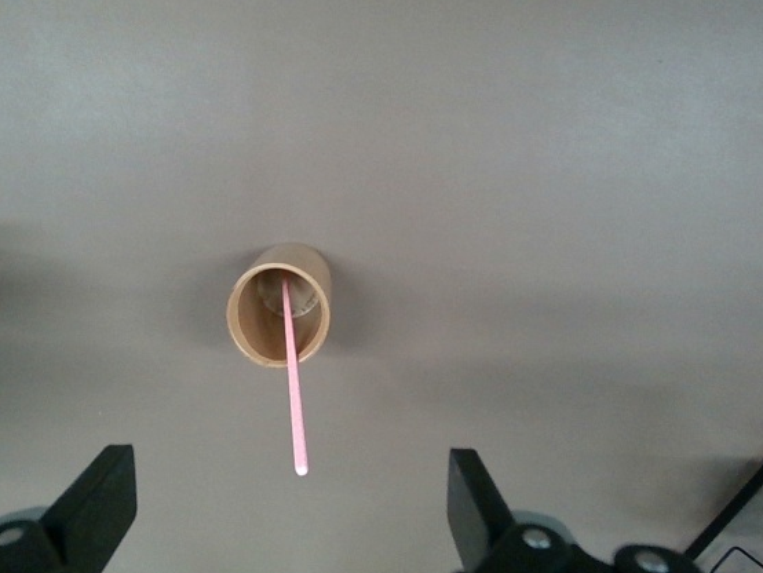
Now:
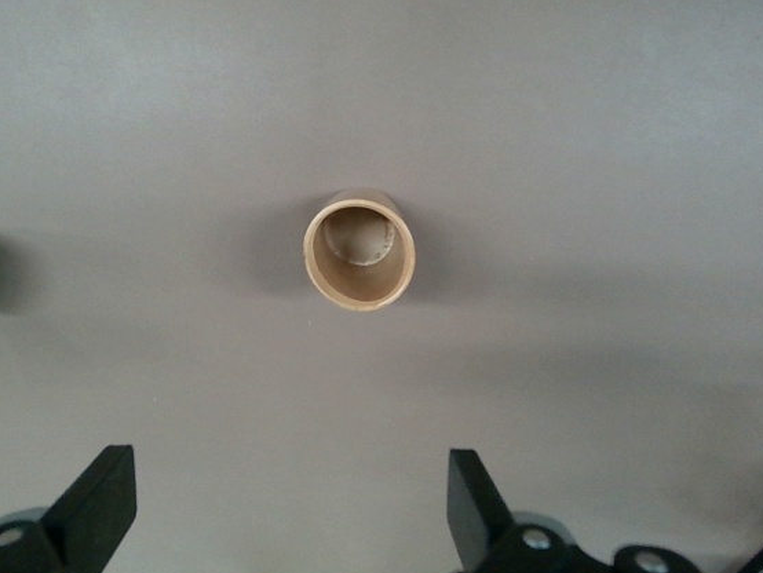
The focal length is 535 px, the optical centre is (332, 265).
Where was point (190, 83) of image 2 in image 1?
[132, 101]
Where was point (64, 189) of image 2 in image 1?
[6, 204]
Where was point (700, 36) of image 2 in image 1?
[609, 59]
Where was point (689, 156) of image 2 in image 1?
[606, 169]
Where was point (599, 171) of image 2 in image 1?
[524, 184]
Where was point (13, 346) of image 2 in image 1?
out of view
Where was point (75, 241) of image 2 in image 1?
[17, 256]
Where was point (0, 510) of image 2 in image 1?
out of view
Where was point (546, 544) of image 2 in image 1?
on the gripper
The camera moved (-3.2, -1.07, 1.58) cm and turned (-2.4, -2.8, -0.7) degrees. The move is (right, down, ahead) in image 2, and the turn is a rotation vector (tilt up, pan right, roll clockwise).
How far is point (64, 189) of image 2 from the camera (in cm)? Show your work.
Same point in image 1: (6, 204)
Lens distortion: small
Without the rotation = (6, 204) rotated by (2.4, 2.8, 0.7) degrees = (40, 179)
Parallax in x = 40 - 64 = -24 px
Pixels from centre = 40 - 332 = -292 px
Depth = (focal length · move right - pixels from centre · move ahead) / parallax = (535 · (-3.2) - (-292) · 1.58) / (-24) = (-1712 - (-461.36)) / (-24) = -1250.64 / (-24) = 52.1 cm
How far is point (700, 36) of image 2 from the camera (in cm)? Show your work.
Same point in image 1: (609, 59)
Lens distortion: small
Without the rotation = (609, 59) rotated by (2.4, 2.8, 0.7) degrees = (651, 30)
Parallax in x = 651 - 700 = -49 px
Pixels from centre = 651 - 332 = 319 px
Depth = (focal length · move right - pixels from centre · move ahead) / parallax = (535 · (-3.2) - 319 · 1.58) / (-49) = (-1712 - 504.02) / (-49) = -2216.02 / (-49) = 45.2 cm
